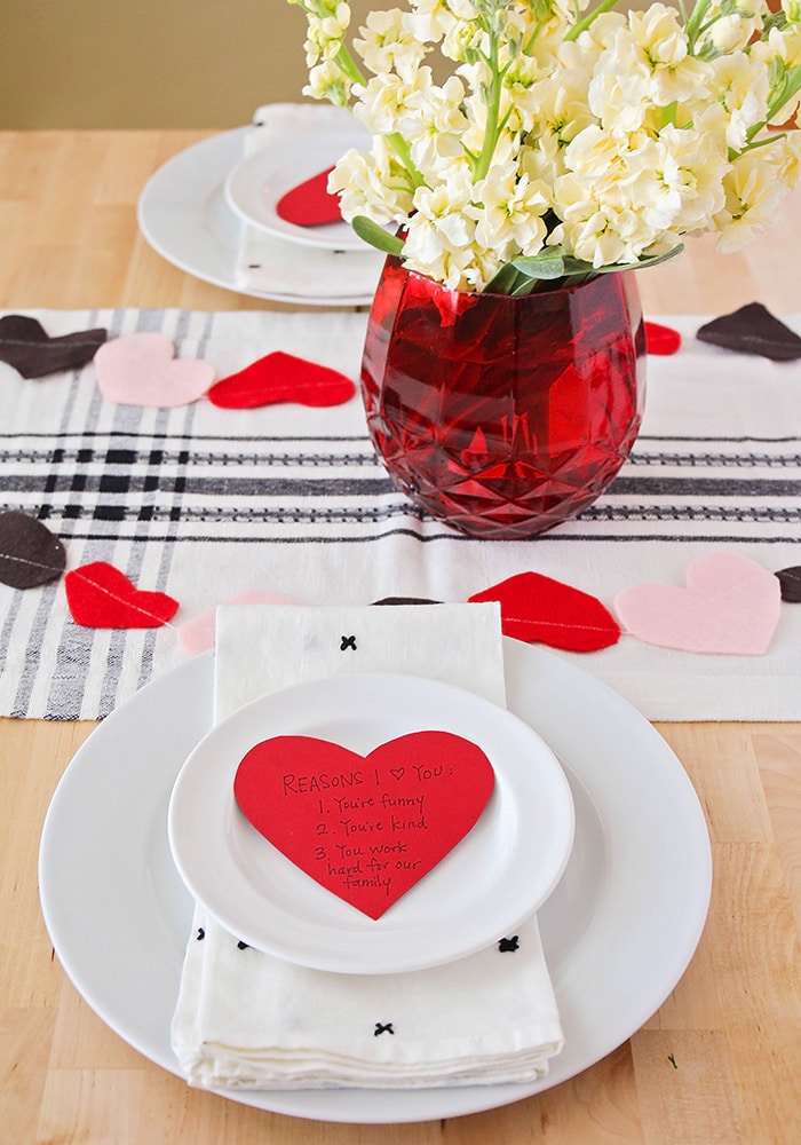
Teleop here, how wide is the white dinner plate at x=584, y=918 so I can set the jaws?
About 273 mm.
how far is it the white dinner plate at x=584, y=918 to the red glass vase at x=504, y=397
About 260 mm.
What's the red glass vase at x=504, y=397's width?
About 137 mm.
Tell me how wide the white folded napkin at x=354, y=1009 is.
About 130 mm.
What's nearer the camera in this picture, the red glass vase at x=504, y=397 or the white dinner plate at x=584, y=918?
The white dinner plate.
